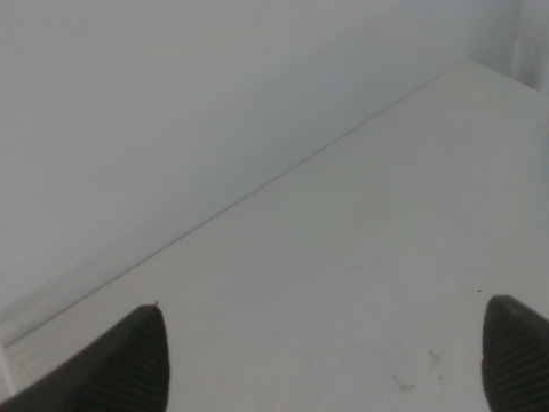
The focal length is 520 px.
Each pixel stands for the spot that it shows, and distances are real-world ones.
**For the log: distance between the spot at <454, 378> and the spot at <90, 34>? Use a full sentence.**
A straight line from the spot at <454, 378> to the spot at <90, 34> would be 20.4 in long.

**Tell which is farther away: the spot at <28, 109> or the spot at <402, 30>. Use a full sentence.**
For the spot at <28, 109> versus the spot at <402, 30>, the deeper object is the spot at <402, 30>.

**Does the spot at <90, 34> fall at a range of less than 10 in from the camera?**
No.

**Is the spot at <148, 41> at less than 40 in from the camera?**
Yes.

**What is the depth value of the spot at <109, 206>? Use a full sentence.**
In this image, the depth of the spot at <109, 206> is roughly 25.9 in.

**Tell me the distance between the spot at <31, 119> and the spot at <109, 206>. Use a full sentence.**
Between the spot at <31, 119> and the spot at <109, 206>, the distance is 5.9 in.

